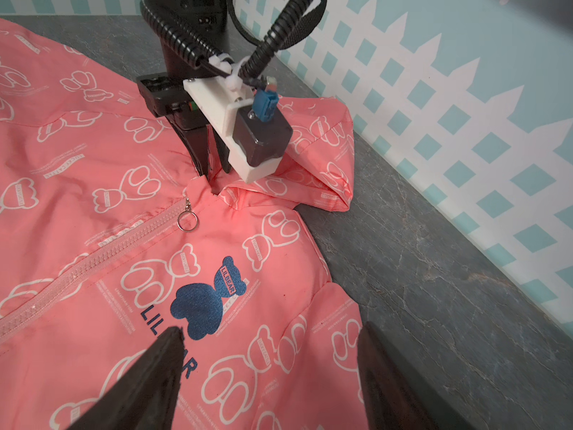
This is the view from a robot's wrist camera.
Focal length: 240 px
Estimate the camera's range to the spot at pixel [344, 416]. From the lens, the spot at pixel [344, 416] is about 0.207 meters away.
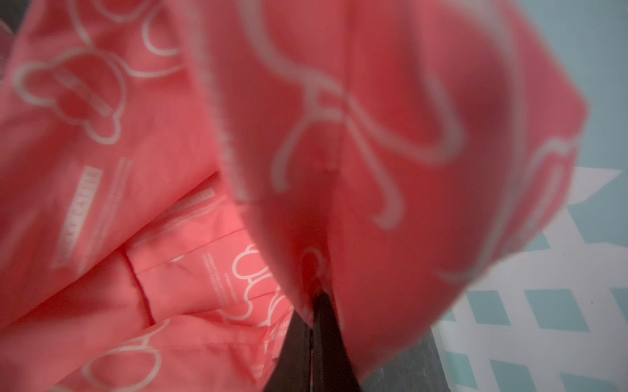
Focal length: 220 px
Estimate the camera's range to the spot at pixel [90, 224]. From the lens, the spot at pixel [90, 224] is about 0.090 meters away.
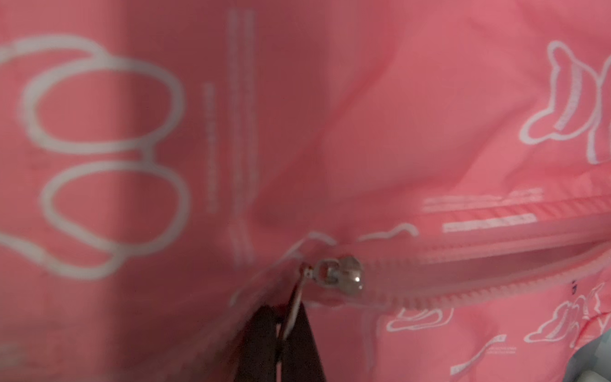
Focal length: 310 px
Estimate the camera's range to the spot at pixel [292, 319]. From the lens, the spot at pixel [292, 319] is about 0.089 meters away.
